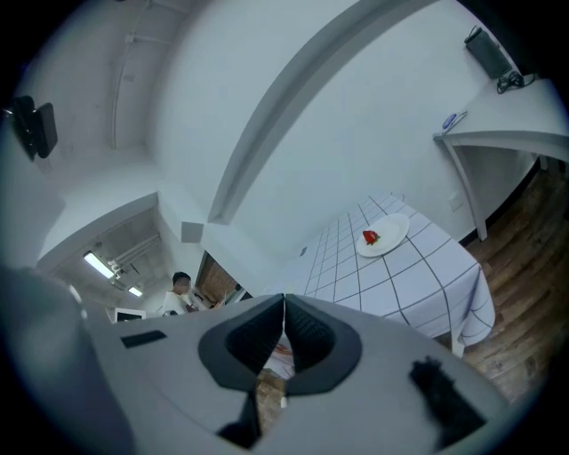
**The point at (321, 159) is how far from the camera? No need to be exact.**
Roughly 66 centimeters.

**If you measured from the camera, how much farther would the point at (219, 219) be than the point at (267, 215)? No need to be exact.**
I'd say 21 centimeters.

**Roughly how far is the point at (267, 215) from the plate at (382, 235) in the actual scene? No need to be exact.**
It's about 78 centimeters.

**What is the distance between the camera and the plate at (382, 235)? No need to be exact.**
Its depth is about 30 centimeters.

